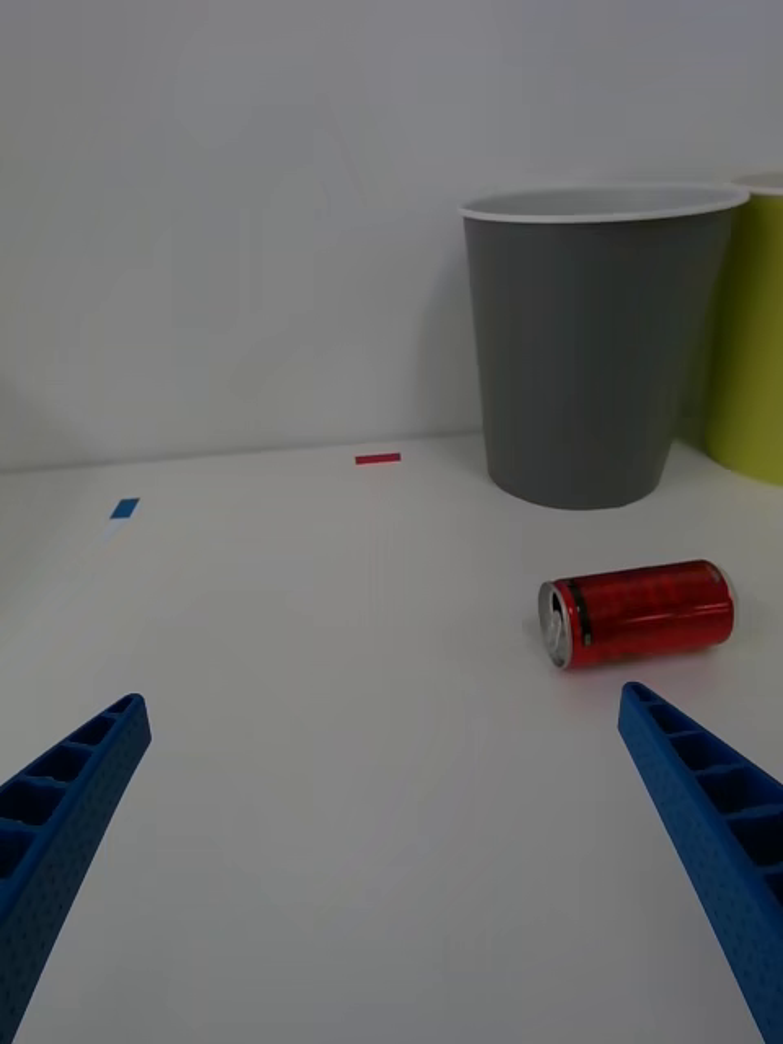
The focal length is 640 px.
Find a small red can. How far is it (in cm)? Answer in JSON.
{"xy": [637, 610], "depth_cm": 35.9}
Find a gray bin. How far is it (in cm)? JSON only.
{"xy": [589, 341], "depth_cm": 44.9}
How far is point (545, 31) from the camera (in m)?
0.51
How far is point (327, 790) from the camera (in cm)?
32.1
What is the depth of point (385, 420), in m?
0.67
